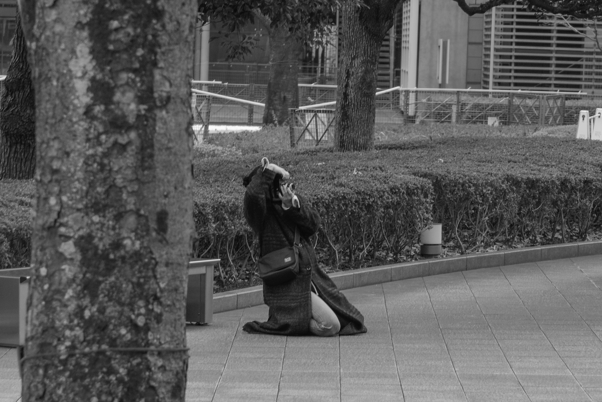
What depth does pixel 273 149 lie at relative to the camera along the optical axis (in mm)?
30000

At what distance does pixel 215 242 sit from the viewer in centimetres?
1352

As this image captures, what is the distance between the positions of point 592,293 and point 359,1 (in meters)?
6.62

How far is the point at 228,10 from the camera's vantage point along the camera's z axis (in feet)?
60.7

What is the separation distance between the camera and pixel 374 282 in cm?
1547

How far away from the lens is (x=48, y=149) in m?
4.35

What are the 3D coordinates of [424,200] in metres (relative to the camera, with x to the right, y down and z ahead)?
(1.12, 0.00, 15.95)

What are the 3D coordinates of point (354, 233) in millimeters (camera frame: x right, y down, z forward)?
(473, 282, 15375)

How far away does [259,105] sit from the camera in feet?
146

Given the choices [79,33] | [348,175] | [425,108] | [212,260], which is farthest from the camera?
[425,108]

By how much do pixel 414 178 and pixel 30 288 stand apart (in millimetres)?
11928

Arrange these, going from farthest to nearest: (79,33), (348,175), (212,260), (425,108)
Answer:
(425,108) > (348,175) > (212,260) > (79,33)

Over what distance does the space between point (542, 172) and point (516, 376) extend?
8.43 metres

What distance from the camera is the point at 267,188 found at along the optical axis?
11117 millimetres

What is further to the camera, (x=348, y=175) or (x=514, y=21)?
(x=514, y=21)

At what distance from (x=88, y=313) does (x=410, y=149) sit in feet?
66.9

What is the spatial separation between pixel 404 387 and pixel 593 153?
12911mm

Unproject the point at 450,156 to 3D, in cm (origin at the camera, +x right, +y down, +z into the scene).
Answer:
(172, -51, 2017)

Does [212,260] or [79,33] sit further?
[212,260]

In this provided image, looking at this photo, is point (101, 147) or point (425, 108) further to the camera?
point (425, 108)

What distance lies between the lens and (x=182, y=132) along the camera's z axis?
4.47 m

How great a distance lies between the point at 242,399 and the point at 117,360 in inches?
185

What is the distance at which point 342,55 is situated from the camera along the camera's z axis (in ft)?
82.4
